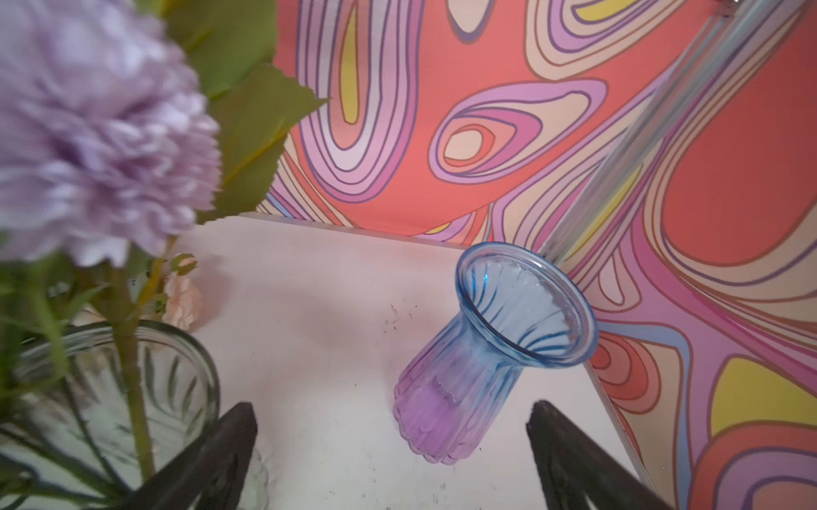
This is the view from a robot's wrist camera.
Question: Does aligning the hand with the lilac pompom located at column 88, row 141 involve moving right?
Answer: No.

